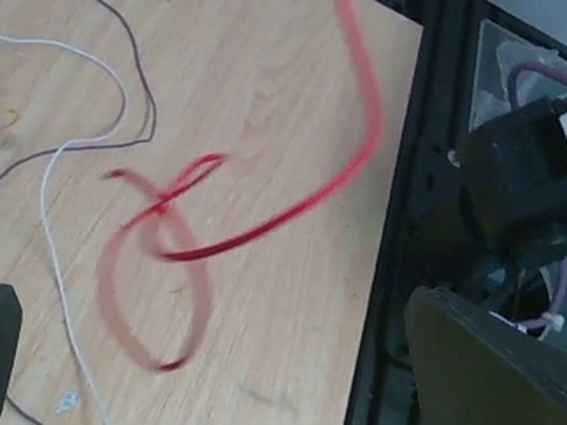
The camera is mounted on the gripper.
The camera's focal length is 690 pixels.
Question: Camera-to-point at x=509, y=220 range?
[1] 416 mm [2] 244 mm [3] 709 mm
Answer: [1] 416 mm

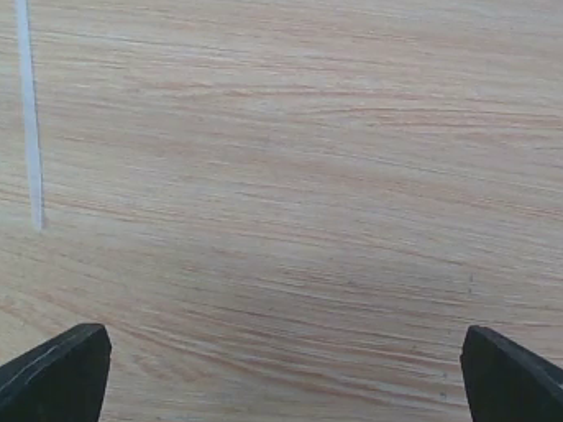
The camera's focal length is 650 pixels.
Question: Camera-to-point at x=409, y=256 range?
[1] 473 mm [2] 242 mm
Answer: [2] 242 mm

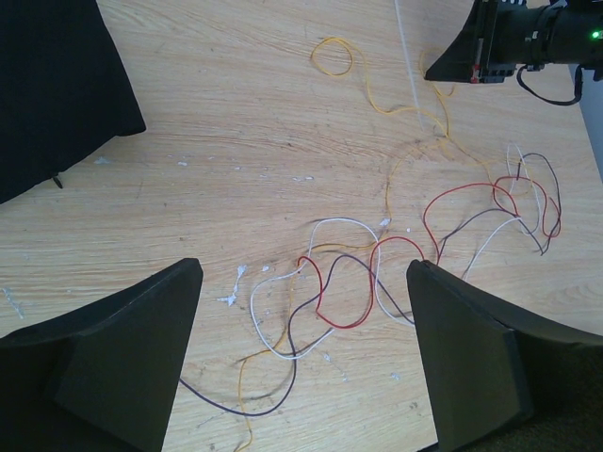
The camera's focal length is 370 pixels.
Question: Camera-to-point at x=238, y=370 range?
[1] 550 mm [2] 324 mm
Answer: [2] 324 mm

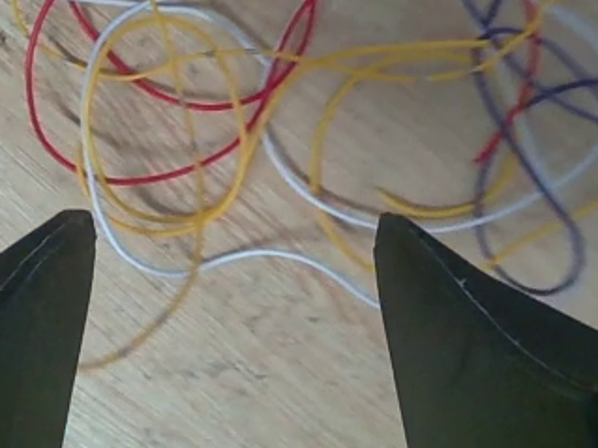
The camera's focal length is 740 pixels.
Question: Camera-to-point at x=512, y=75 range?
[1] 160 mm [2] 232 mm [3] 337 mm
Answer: [2] 232 mm

